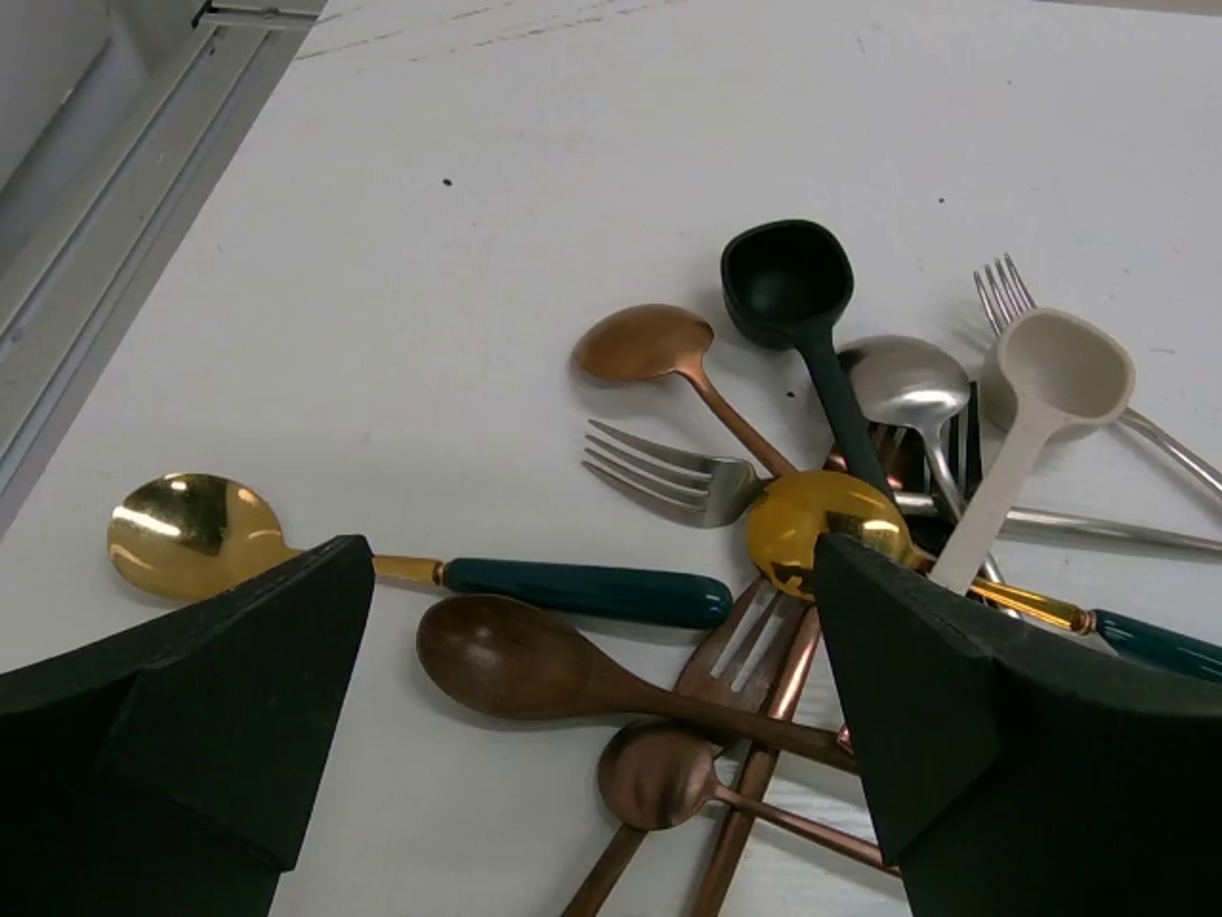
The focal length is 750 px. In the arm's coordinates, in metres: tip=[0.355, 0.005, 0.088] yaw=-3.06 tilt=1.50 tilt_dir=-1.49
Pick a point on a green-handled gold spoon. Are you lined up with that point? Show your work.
Green-handled gold spoon: at (191, 532)
Where the gripper would land if it went straight down: (587, 665)
Error right in the image ~ -0.117 m
Error up in the image ~ 0.038 m
Image right, in the arm's axes = (cos(yaw), sin(yaw)) = (cos(-3.06), sin(-3.06)) = (-0.997, -0.082)
Image up, in the arm's axes = (-sin(yaw), cos(yaw)) = (0.082, -0.997)
Move = error right * image right + error up * image up = -0.117 * (-0.997, -0.082) + 0.038 * (0.082, -0.997) = (0.120, -0.028) m
Target = tip + move = (0.355, 0.005) + (0.120, -0.028) = (0.475, -0.023) m
Length of the move = sqrt(0.120**2 + (-0.028)**2) = 0.123 m
Lined up (within 0.02 m)? 0.123 >= 0.02, so no
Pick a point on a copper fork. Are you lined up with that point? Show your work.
Copper fork: at (757, 640)
Where the gripper would land if it went straight down: (587, 665)
Error right in the image ~ 0.048 m
Error up in the image ~ 0.009 m
Image right, in the arm's axes = (cos(yaw), sin(yaw)) = (cos(-3.06), sin(-3.06)) = (-0.997, -0.082)
Image up, in the arm's axes = (-sin(yaw), cos(yaw)) = (0.082, -0.997)
Move = error right * image right + error up * image up = 0.048 * (-0.997, -0.082) + 0.009 * (0.082, -0.997) = (-0.047, -0.013) m
Target = tip + move = (0.355, 0.005) + (-0.047, -0.013) = (0.308, -0.008) m
Length of the move = sqrt((-0.047)**2 + (-0.013)**2) = 0.049 m
Lined up (within 0.02 m)? 0.049 >= 0.02, so no
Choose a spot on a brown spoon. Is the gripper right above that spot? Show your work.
Brown spoon: at (508, 660)
Where the gripper would land if it went straight down: (587, 665)
Error right in the image ~ -0.021 m
Error up in the image ~ 0.001 m
Image right, in the arm's axes = (cos(yaw), sin(yaw)) = (cos(-3.06), sin(-3.06)) = (-0.997, -0.082)
Image up, in the arm's axes = (-sin(yaw), cos(yaw)) = (0.082, -0.997)
Move = error right * image right + error up * image up = -0.021 * (-0.997, -0.082) + 0.001 * (0.082, -0.997) = (0.021, 0.001) m
Target = tip + move = (0.355, 0.005) + (0.021, 0.001) = (0.376, 0.006) m
Length of the move = sqrt(0.021**2 + 0.001**2) = 0.021 m
Lined up (within 0.02 m)? 0.021 >= 0.02, so no
